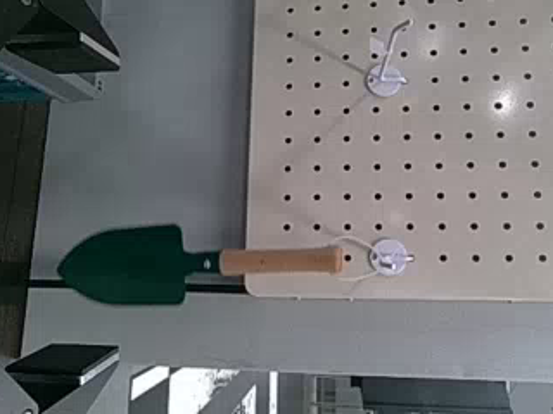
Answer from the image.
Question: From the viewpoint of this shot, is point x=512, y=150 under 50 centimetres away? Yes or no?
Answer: Yes

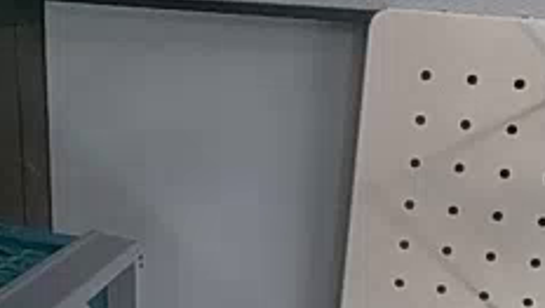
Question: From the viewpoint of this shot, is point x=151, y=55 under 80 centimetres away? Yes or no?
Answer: Yes

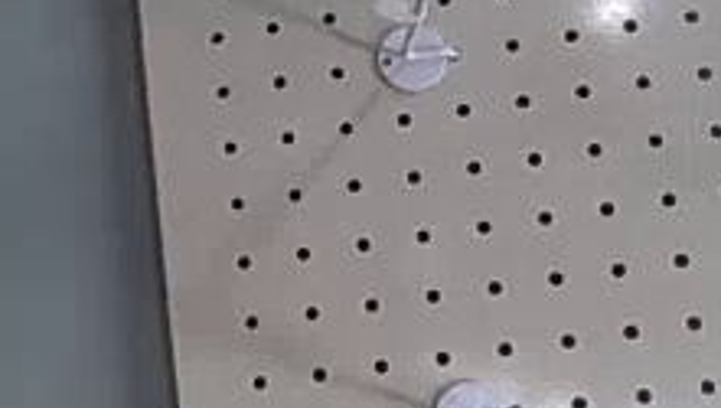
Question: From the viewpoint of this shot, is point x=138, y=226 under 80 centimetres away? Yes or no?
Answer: Yes

